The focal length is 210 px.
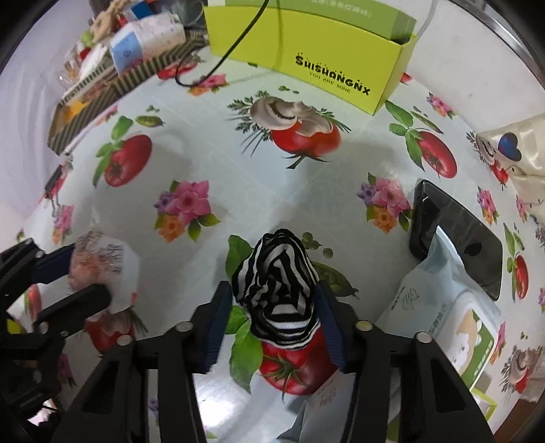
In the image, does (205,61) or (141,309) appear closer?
(141,309)

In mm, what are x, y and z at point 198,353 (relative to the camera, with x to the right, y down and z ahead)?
(-27, 45, 65)

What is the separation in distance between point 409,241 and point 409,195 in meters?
0.045

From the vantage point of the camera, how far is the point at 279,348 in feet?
0.411

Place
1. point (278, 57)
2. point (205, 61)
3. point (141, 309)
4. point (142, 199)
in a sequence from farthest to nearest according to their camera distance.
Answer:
point (205, 61), point (278, 57), point (142, 199), point (141, 309)

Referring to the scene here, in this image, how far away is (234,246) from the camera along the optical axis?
0.146 m

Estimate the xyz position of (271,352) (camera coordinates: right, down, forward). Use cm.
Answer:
(0.0, 8.1, 12.5)

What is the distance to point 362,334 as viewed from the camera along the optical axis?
68 millimetres

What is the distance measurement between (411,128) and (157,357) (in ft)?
0.983

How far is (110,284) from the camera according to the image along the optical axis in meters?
0.081

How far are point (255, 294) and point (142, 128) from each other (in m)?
0.221

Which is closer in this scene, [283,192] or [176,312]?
[176,312]

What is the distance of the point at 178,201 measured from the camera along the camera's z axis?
0.518 feet

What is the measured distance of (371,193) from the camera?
0.520ft

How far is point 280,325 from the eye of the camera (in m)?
0.108

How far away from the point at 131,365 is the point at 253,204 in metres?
0.130

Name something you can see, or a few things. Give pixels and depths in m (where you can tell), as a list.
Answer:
- dark phone (456, 245)
- printed tablecloth (259, 191): 0.159 m
- wipes pack (453, 307)

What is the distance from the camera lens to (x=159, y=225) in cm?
15.2
